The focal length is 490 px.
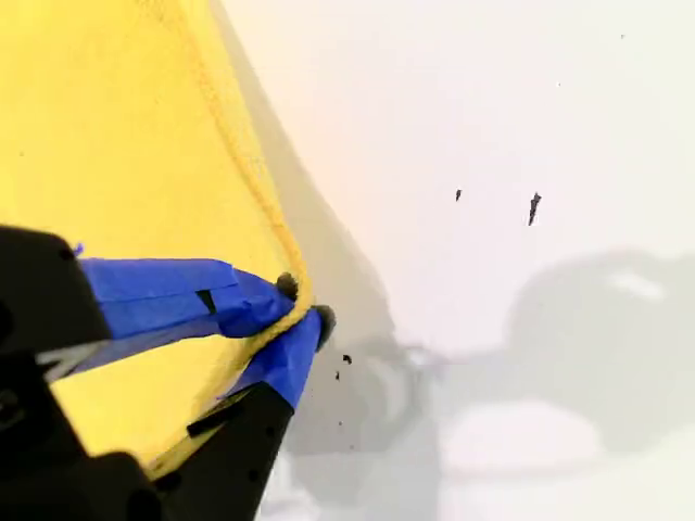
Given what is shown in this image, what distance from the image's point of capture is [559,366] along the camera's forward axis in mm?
141

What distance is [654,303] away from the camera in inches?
5.16

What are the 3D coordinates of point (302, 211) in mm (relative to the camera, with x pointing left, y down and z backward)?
(17, -17, -168)

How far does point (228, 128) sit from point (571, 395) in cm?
13.3

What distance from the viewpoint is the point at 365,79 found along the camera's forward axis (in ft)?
0.523

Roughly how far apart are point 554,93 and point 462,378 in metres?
0.087

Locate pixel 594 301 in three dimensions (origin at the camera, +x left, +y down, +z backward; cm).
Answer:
(-6.7, 1.1, -13.6)

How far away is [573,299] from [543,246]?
0.055ft

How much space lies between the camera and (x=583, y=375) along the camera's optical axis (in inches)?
5.46

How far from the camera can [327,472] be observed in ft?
0.564

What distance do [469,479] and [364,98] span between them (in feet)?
0.410

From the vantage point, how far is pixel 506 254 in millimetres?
145

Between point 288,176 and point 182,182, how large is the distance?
0.118 feet

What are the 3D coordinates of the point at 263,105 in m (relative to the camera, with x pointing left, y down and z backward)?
(0.031, -0.054, -0.172)

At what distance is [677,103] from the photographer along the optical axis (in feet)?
0.416

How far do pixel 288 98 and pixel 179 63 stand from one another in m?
0.037

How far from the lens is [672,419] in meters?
0.131

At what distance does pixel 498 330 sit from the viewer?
14.7 centimetres
